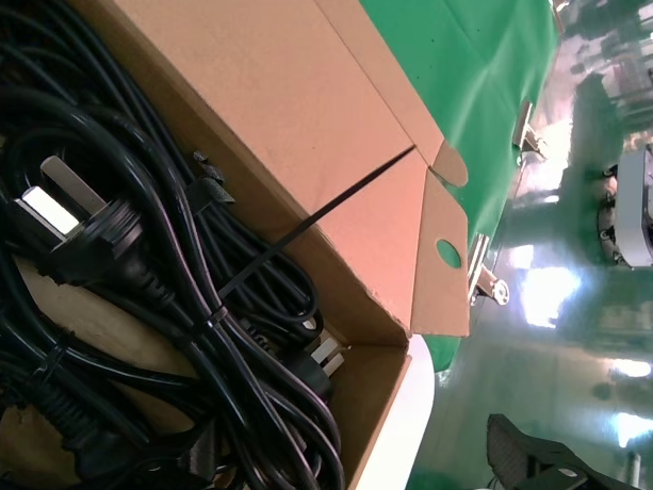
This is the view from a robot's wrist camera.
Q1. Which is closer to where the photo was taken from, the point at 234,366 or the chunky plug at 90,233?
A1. The chunky plug at 90,233

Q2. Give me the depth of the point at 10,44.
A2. 5.8 inches

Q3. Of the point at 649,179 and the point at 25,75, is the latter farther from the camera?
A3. No

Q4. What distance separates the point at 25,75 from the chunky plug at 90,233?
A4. 2.7 inches

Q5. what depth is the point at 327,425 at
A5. 7.3 inches

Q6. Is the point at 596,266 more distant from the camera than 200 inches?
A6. No

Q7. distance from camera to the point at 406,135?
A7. 13.3 inches

